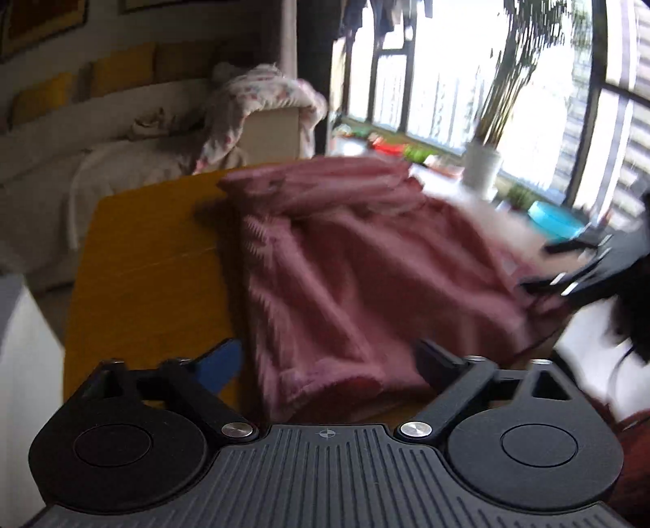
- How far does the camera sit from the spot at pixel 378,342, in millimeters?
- 199 millimeters
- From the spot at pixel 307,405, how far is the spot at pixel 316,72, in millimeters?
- 1614 millimeters
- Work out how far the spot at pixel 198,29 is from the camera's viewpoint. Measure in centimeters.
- 120.7 centimeters
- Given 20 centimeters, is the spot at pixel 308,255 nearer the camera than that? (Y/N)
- N
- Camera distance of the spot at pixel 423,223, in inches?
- 12.8 inches
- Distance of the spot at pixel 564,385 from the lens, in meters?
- 0.064 meters
